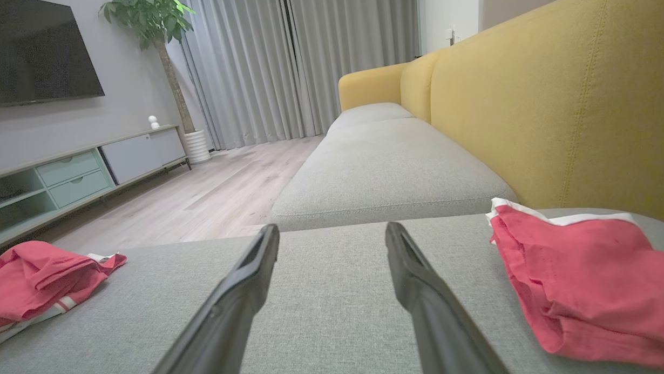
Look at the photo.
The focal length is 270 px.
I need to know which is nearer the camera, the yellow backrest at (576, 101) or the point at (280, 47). The yellow backrest at (576, 101) is nearer.
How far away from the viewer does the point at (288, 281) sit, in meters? I'd estimate 0.295 meters.
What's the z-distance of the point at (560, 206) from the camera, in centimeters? Depth: 48.5 centimeters.
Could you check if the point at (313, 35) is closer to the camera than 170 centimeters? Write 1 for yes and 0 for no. 0
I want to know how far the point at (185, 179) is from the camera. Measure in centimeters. The depth is 256.4 centimeters.
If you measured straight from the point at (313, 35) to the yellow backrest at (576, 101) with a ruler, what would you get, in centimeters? About 338.0 centimeters apart.
